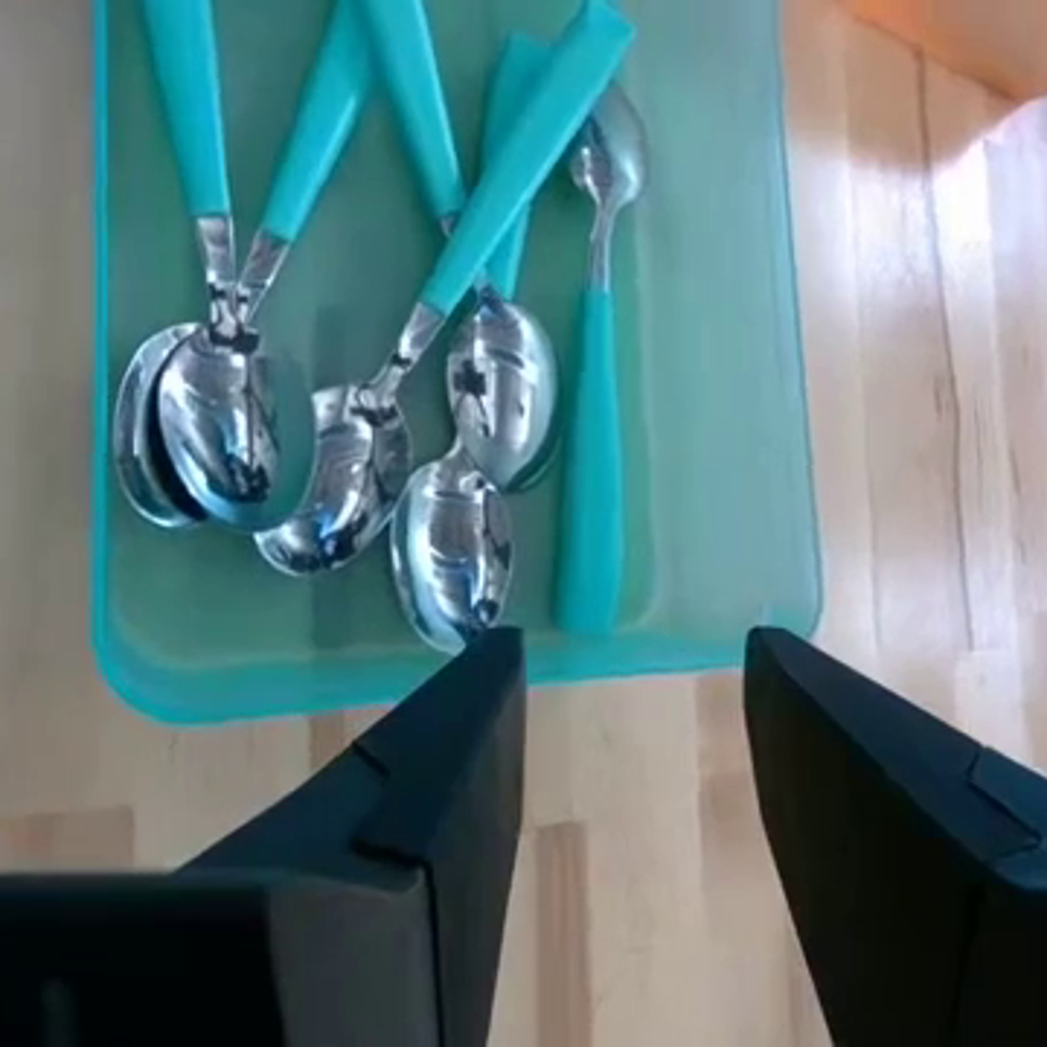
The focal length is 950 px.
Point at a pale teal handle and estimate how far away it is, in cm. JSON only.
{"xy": [588, 591], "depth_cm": 29.4}
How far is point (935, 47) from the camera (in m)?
0.41
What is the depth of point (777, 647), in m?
0.10
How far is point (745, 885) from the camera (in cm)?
32.6
